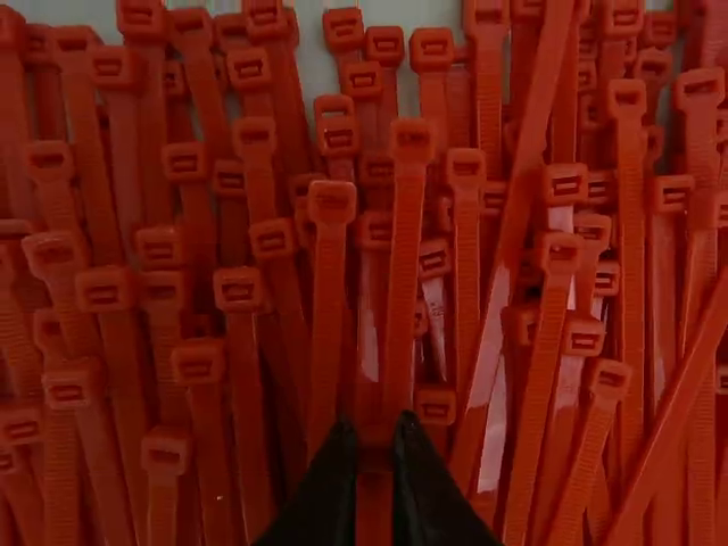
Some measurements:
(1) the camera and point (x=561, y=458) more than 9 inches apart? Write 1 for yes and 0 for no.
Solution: 0
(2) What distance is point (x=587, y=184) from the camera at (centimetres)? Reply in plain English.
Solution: Along the camera's viewing axis, point (x=587, y=184) is 9.3 centimetres out.
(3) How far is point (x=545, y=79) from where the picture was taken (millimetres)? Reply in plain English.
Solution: The depth of point (x=545, y=79) is 97 millimetres.
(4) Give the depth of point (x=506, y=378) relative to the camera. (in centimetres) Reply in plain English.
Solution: From where the picture was taken, point (x=506, y=378) is about 9.9 centimetres away.
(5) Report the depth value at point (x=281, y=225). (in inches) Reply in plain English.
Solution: From the lens, point (x=281, y=225) is about 3.6 inches away.
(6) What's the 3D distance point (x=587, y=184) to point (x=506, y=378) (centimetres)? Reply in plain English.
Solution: The real-world distance between point (x=587, y=184) and point (x=506, y=378) is approximately 4.5 centimetres.
